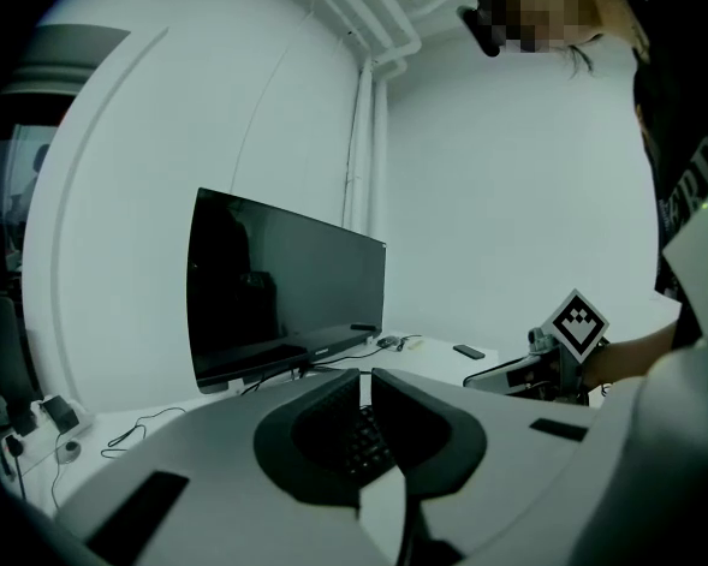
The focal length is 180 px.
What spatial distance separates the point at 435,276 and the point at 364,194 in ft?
2.064

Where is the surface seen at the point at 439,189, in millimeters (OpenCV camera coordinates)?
(491, -545, 918)

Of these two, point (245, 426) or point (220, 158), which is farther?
point (220, 158)

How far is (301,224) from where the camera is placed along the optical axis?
16.78 inches

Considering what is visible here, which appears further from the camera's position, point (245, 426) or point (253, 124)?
point (253, 124)

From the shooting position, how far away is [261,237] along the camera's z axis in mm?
356

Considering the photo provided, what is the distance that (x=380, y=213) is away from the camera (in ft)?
3.265

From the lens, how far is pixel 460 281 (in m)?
0.876

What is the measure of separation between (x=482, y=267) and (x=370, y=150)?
3.242 feet

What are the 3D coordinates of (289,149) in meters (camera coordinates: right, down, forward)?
(-0.266, -0.532, 0.611)

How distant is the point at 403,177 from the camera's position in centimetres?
104.8

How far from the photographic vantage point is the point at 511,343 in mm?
713

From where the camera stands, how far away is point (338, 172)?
842mm

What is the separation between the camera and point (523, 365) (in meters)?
0.154

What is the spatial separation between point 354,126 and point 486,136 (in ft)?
2.567

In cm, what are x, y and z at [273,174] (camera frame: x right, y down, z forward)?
(-29.8, -39.4, 58.0)

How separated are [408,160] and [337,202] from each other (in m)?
0.617

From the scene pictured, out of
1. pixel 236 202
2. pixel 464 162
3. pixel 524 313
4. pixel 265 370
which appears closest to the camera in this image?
pixel 236 202

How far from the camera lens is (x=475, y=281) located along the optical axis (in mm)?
831

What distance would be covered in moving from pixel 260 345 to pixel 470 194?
1133 millimetres

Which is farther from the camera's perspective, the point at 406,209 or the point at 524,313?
the point at 406,209

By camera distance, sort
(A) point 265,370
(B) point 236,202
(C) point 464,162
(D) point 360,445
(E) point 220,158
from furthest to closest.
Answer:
(C) point 464,162 → (E) point 220,158 → (A) point 265,370 → (B) point 236,202 → (D) point 360,445

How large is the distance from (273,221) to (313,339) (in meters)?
0.311
